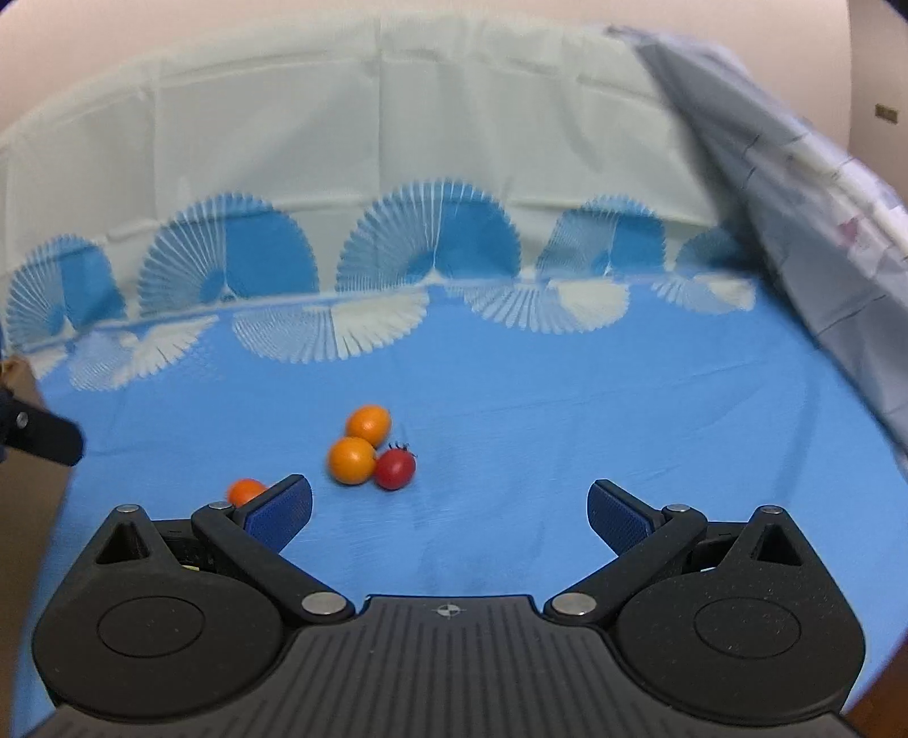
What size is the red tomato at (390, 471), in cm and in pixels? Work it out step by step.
True size ≈ 3.5 cm
Endpoints: (377, 483), (412, 453)
Size in the image = √((412 − 377)² + (483 − 453)²) = 46 px
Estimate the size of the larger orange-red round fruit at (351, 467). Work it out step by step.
True size ≈ 3.6 cm
Endpoints: (351, 437), (351, 484)
Size in the image = 484 − 437 = 47 px
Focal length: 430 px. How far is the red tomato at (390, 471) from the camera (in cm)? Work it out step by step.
Depth = focal length × true size ÷ size in the image = 430 × 3.5 ÷ 46 = 32.7 cm
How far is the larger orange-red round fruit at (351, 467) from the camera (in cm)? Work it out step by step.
Depth = focal length × true size ÷ size in the image = 430 × 3.6 ÷ 47 = 32.9 cm
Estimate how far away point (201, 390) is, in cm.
40.1
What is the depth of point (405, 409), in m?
0.39
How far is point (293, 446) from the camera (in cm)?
34.5
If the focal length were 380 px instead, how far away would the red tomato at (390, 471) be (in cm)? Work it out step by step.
Depth = focal length × true size ÷ size in the image = 380 × 3.5 ÷ 46 = 28.9 cm
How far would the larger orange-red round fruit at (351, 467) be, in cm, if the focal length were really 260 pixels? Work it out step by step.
Depth = focal length × true size ÷ size in the image = 260 × 3.6 ÷ 47 = 19.9 cm
